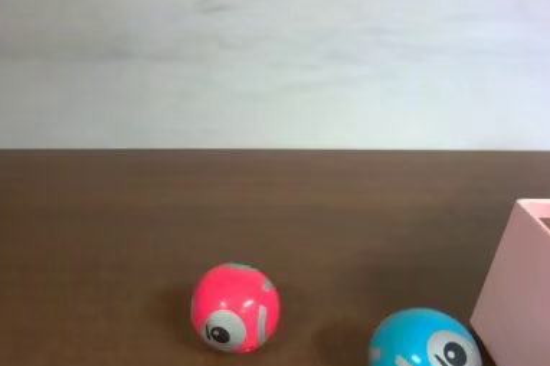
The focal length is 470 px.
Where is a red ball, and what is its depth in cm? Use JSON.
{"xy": [236, 297], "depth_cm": 29.1}
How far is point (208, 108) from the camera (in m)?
0.593
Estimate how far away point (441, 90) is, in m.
0.567
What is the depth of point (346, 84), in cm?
56.9
